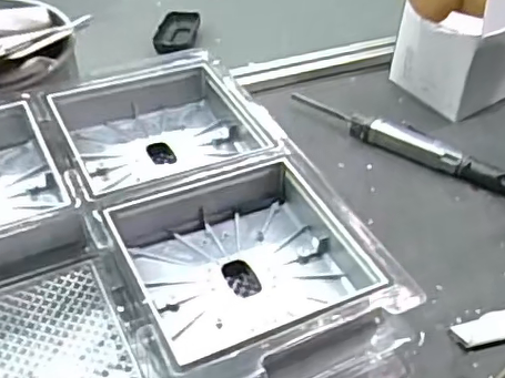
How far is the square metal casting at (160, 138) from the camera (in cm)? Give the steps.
Endpoints: (69, 155), (247, 101)
Real size ≈ 14.8 cm
Size in pixels = √((247 − 69)² + (155 − 101)²) = 186 px
Focal length ≈ 620 px
Depth = focal length × real size ÷ size in pixels = 620 × 14.8 ÷ 186 = 49.3 cm
